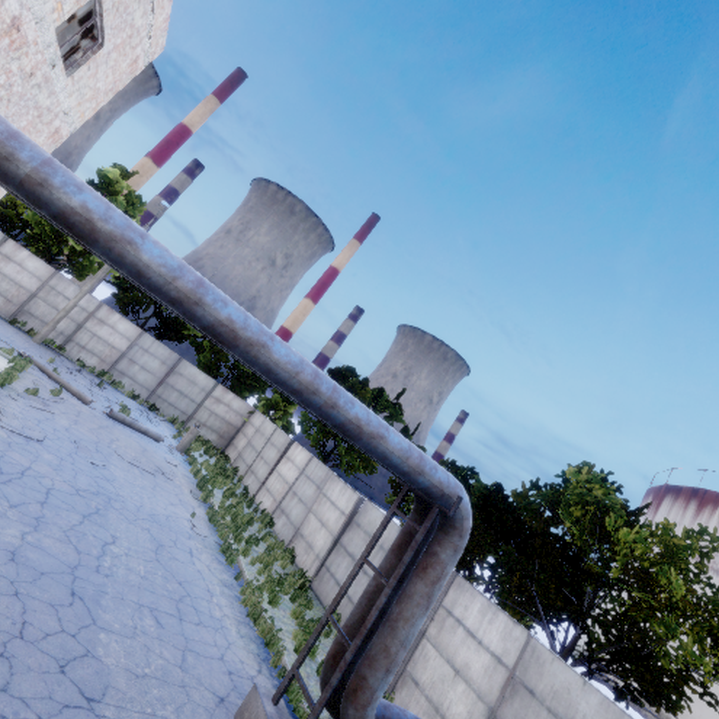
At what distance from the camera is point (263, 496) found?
2544 centimetres

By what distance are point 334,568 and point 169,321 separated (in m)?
25.4

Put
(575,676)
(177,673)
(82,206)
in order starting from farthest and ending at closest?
(575,676), (177,673), (82,206)

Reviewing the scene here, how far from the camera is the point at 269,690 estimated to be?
8.75 m

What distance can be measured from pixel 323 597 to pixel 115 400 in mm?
16521

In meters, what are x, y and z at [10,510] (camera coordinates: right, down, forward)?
(-6.93, 2.96, 9.96)

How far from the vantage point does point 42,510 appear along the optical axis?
10771 millimetres

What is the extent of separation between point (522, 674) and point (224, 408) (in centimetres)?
2641

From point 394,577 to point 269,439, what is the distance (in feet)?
71.7

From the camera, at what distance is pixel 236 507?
21.9m

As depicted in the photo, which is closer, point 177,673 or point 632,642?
point 177,673

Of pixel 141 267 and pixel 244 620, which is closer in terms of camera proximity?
pixel 141 267

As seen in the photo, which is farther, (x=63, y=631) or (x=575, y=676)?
(x=575, y=676)

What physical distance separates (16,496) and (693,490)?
277 ft

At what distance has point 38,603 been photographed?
8.04 metres

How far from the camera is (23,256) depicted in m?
27.4

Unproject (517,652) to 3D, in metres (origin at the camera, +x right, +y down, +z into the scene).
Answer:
(3.77, 6.86, 11.32)

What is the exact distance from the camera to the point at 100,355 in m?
29.8

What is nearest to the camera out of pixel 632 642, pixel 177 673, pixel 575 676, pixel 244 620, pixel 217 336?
pixel 217 336

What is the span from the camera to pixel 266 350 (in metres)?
6.46

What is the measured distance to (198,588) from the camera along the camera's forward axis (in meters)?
12.2

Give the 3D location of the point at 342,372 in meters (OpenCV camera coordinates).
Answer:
(-0.98, 0.66, 28.06)

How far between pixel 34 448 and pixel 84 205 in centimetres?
1084
